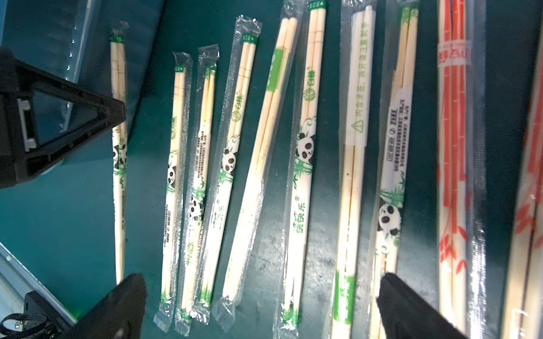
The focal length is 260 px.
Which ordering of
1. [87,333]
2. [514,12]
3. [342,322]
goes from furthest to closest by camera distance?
1. [342,322]
2. [514,12]
3. [87,333]

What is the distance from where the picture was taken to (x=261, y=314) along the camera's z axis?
19.7cm

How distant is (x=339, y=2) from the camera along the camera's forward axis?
0.160m

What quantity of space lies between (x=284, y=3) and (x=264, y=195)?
0.420ft

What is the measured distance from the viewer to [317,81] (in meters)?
0.167

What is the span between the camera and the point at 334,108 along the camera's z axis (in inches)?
6.56

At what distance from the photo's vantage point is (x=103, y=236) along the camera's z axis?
282mm

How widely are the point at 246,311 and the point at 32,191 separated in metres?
0.370

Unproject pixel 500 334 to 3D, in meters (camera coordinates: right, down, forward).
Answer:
(0.111, 0.075, 0.139)

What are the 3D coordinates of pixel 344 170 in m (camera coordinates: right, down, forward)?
(0.045, 0.000, 0.163)

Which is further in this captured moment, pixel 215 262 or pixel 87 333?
pixel 215 262

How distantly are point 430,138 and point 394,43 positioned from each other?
54 millimetres

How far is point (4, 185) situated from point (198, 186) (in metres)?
0.120

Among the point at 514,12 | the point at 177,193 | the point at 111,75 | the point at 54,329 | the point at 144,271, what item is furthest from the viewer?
the point at 54,329

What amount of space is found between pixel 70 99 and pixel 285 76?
0.464 feet

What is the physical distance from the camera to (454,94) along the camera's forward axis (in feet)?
0.447

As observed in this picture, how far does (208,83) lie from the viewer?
207 millimetres

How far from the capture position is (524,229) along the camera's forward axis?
0.428 feet

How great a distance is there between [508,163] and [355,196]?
0.073 m

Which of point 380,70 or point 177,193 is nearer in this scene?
point 380,70

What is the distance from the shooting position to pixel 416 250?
152mm

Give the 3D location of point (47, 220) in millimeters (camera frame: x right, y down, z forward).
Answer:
(-308, 65, 338)

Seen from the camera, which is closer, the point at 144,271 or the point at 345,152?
the point at 345,152
